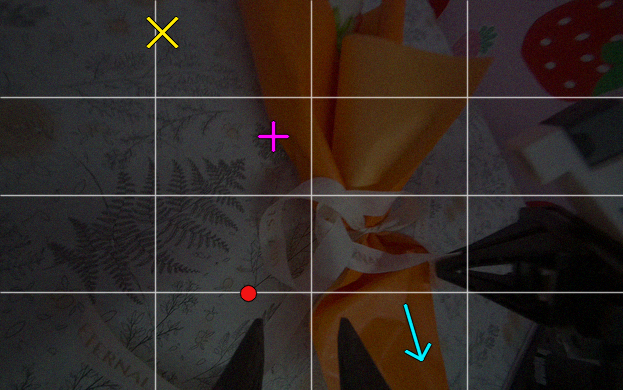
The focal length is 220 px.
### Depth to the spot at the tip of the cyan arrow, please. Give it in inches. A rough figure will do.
7 inches.

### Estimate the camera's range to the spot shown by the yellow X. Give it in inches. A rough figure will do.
9 inches.

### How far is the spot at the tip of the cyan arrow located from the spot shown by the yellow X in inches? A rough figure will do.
15 inches.

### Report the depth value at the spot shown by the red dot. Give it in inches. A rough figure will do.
8 inches.

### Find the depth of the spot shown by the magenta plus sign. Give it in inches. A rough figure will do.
10 inches.

